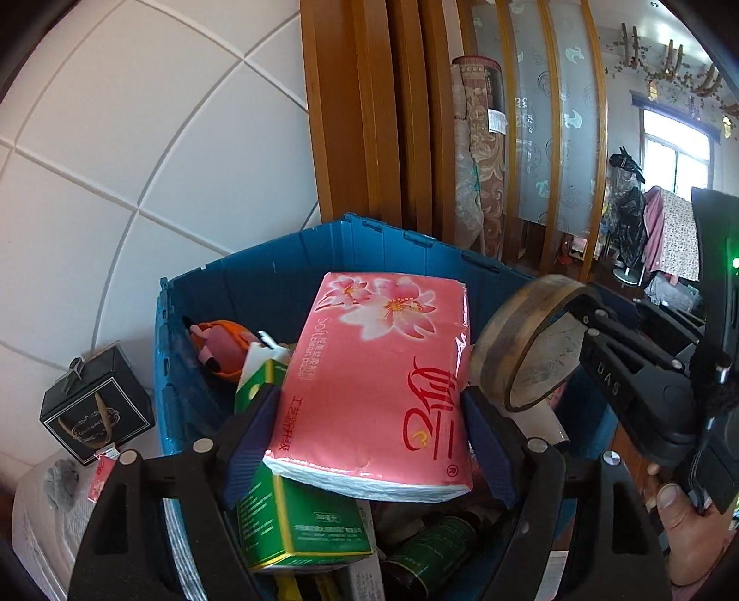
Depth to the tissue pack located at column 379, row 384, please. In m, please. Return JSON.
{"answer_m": 0.109}

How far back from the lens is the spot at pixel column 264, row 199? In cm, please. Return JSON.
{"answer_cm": 61.7}

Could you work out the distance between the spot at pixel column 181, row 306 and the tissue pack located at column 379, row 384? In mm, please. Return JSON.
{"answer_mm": 404}

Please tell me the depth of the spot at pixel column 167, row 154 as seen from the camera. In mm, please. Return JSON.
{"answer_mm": 414}

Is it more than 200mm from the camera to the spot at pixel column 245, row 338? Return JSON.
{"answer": true}

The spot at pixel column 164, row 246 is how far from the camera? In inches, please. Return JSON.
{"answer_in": 19.3}

